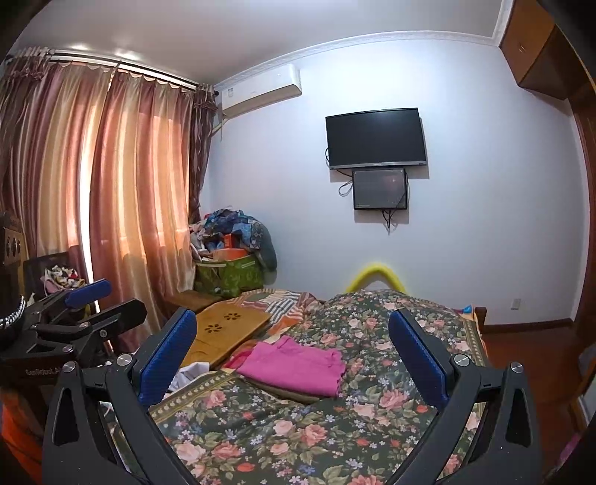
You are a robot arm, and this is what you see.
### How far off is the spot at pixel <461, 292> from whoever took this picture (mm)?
About 1361 millimetres.

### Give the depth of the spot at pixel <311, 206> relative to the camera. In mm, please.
1821 millimetres.

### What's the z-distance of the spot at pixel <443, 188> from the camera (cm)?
I'd say 133.3 centimetres.

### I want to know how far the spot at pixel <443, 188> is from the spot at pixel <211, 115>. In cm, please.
It comes to 232.5 centimetres.

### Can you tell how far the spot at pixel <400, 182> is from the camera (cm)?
About 140.8 centimetres.

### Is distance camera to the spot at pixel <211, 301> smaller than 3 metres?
Yes

